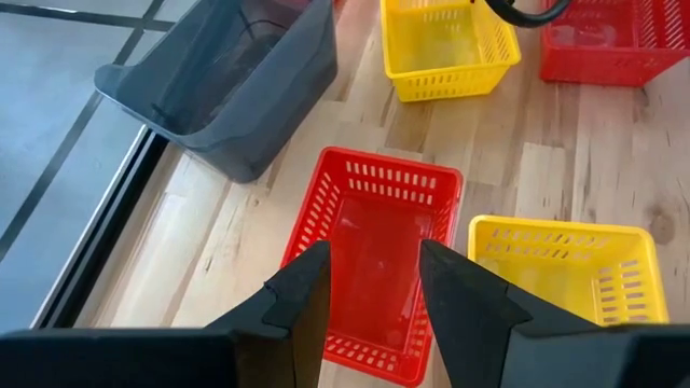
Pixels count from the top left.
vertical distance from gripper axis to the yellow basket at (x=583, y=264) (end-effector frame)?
85 mm down
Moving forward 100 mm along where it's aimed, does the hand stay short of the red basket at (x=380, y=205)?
yes
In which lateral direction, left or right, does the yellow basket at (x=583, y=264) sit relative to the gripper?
right
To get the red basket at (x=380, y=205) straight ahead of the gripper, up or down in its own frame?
down
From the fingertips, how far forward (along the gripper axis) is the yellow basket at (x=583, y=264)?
138 mm
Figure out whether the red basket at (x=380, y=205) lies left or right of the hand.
right
